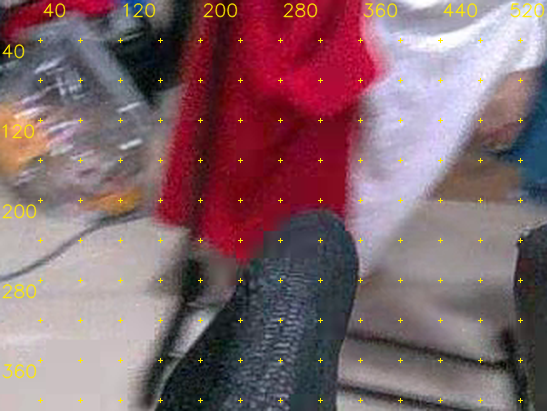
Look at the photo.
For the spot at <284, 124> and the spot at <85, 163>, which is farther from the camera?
The spot at <85, 163>
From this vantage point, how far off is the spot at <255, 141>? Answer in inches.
38.1 in
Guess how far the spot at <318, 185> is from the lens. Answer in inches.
37.3 in
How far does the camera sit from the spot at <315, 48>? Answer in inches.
33.9 in
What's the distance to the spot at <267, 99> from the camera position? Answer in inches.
36.1 in
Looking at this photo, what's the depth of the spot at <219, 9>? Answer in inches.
37.4 in
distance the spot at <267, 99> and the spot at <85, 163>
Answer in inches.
22.4 in
